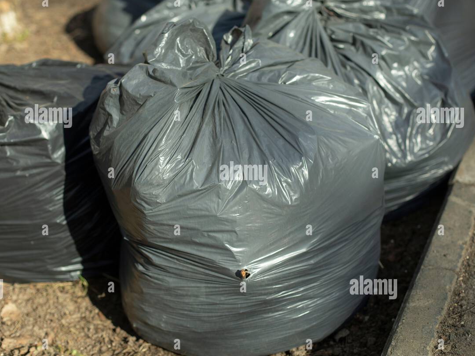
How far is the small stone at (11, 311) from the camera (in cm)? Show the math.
Opposite edges: (0, 312), (20, 312)
Real span ≈ 8.6 cm
Span in the image = 20 - 0 = 20 px
Focal length ≈ 580 px
Depth = focal length × real span / span in the image = 580 × 8.6 / 20 = 249.4 cm
